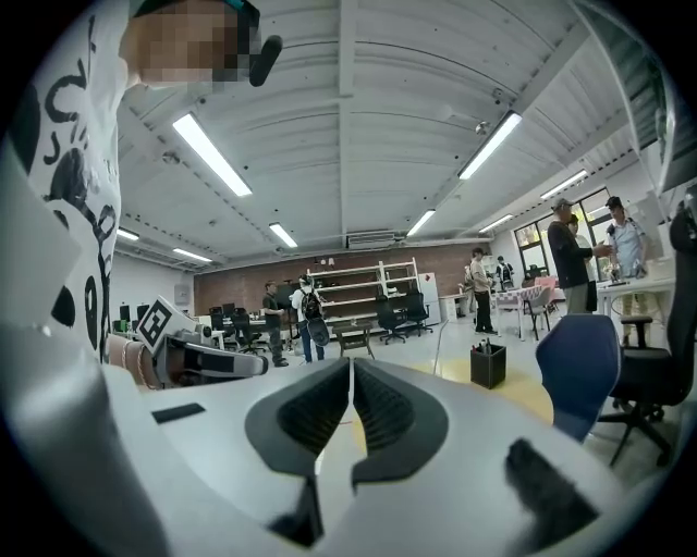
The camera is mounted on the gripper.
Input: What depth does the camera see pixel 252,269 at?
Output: 505.4 cm
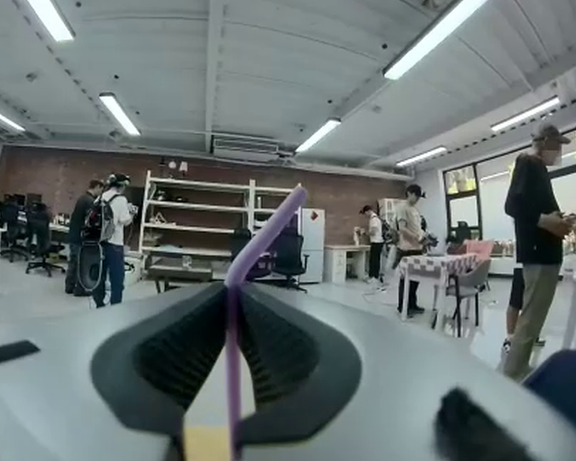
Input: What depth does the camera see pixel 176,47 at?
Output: 152.8 cm
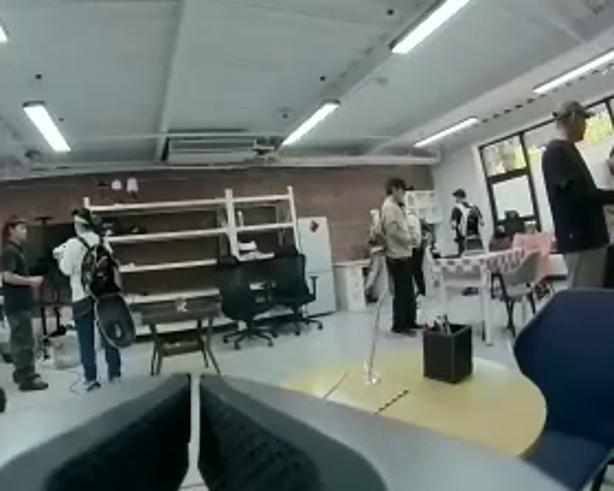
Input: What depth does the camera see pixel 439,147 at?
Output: 636.4 cm
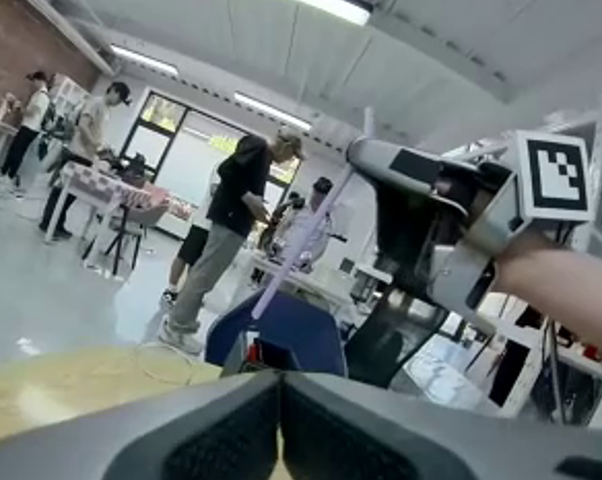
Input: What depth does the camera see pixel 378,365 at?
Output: 146.0 cm
